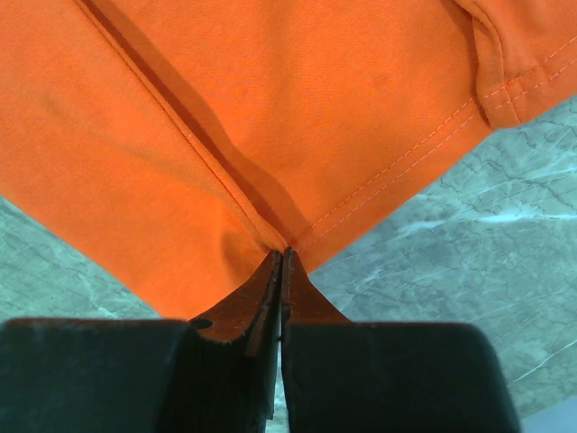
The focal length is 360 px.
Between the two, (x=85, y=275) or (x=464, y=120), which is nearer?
(x=464, y=120)

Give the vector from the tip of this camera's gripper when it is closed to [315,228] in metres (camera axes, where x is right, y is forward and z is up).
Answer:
(0.014, 0.009, 0.012)

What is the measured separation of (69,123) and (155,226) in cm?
5.3

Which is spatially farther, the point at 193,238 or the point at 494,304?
the point at 494,304

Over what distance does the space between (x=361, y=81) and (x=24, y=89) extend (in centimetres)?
12.4

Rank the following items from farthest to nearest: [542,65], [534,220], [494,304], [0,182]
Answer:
[494,304]
[534,220]
[0,182]
[542,65]

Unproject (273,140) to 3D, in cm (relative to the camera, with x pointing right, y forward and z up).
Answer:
(-0.9, 14.0, 2.9)

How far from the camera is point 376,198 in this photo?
0.152 m

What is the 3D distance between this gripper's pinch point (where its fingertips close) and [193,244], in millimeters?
44

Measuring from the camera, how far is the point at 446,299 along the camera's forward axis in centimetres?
18.7

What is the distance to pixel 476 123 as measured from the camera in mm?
138

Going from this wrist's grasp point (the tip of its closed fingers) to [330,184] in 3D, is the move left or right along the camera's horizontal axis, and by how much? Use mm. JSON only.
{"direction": "right", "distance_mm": 20}

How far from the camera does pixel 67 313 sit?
0.178m

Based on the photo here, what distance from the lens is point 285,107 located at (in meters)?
0.135

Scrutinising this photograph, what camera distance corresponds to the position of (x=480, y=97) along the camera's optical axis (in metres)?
0.131

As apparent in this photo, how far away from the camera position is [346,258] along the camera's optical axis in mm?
171

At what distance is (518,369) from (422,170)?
0.158 meters

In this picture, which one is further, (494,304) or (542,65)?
(494,304)

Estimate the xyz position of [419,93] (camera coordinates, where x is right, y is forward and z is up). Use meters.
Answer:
(0.047, 0.132, 0.046)

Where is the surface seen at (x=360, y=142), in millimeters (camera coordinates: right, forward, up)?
(26, 142, 29)

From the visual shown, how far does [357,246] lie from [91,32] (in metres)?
0.135

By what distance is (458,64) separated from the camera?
12.9 cm

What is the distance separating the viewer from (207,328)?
0.070 m

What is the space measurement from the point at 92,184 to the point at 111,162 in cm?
1.3

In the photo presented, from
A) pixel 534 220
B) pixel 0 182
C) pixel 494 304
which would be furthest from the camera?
pixel 494 304

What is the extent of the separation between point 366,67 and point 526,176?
0.090 metres

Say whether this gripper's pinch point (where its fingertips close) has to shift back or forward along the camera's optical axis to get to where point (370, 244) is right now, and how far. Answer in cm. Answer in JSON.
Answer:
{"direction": "forward", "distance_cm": 1.9}
